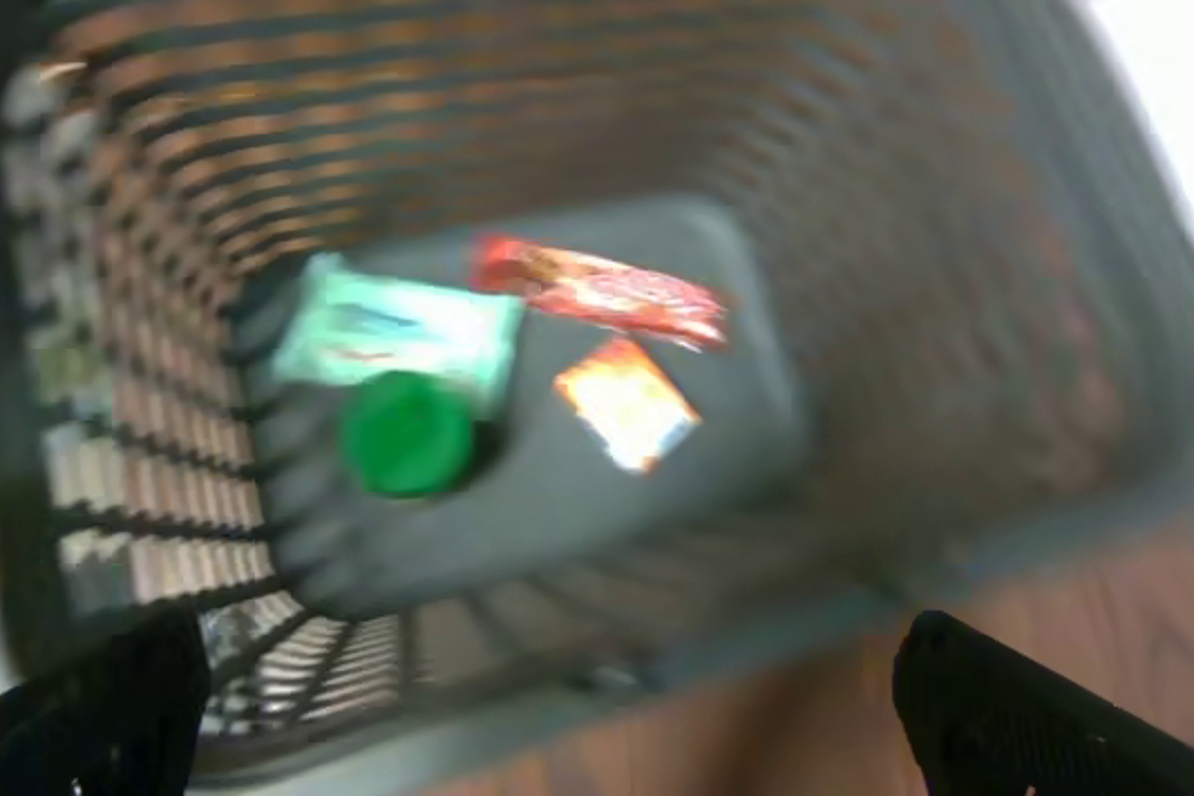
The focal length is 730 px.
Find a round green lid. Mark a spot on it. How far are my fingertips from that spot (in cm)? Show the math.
Where the fingertips would meet: at (539, 651), depth ~ 9.5 cm
Round green lid: at (408, 434), depth ~ 37.4 cm
Forward = object depth - fingertip depth = 37.4 - 9.5 = 27.9 cm
Right of the fingertips ~ -7.0 cm
Down from the fingertips ~ -1.3 cm
Straight-line distance = sqrt(forward**2 + right**2 + down**2) = sqrt(27.9**2 + (-7.0)**2 + (-1.3)**2) = 28.8 cm
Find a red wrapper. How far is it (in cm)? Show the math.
Pixel: (602, 289)
Edge pixels: (477, 260), (726, 324)
Span in pixels = sqrt((726 - 477)**2 + (324 - 260)**2) = 257 px
True span ~ 17.6 cm
Depth = focal length * true span / span in pixels = 730 * 17.6 / 257 = 50.0 cm
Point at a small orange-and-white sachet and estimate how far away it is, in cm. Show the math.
Pixel: (624, 408)
Edge pixels: (589, 355), (667, 452)
Span in pixels = sqrt((667 - 589)**2 + (452 - 355)**2) = 124 px
True span ~ 8.1 cm
Depth = focal length * true span / span in pixels = 730 * 8.1 / 124 = 47.7 cm
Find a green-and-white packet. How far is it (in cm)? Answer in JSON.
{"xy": [396, 327], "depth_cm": 44.5}
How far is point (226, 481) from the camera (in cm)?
37.5
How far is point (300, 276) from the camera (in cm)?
46.6
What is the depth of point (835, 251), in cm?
39.7
